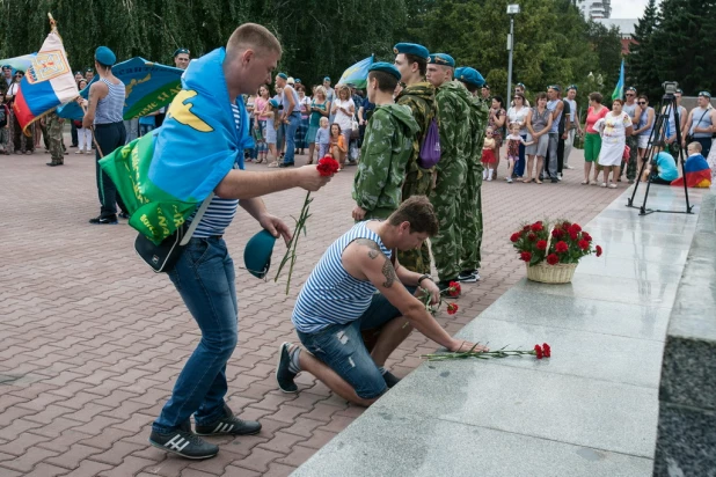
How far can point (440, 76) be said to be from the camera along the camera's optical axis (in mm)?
7055

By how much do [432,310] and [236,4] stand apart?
21305 millimetres

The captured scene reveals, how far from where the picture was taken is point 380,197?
19.3 feet

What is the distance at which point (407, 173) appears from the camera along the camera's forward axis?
636 cm

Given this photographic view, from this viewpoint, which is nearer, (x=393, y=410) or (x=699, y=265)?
(x=699, y=265)

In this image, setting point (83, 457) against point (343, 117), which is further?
point (343, 117)

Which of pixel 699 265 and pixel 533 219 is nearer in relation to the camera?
pixel 699 265

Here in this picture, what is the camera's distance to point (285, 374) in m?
4.86

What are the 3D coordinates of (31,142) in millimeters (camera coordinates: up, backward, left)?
(2408, -21172, 8218)

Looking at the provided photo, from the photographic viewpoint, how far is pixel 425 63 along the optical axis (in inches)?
253

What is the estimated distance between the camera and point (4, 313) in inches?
251

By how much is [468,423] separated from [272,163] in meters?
15.6

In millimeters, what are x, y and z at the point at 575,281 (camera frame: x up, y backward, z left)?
(-372, -7195, -1860)

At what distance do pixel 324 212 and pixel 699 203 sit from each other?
224 inches

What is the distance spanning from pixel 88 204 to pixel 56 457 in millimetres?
9008

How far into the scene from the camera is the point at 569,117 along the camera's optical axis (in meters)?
17.8

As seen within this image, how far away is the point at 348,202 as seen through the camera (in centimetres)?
1376

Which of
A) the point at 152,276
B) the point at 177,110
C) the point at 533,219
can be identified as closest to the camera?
the point at 177,110

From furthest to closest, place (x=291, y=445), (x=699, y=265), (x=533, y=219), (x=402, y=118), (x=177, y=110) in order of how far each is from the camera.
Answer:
(x=533, y=219), (x=402, y=118), (x=291, y=445), (x=177, y=110), (x=699, y=265)

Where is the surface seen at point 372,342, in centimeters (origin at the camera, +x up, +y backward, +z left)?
(-64, -516, -9)

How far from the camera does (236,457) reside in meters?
4.02

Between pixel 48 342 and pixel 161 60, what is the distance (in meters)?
18.2

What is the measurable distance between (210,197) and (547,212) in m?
10.1
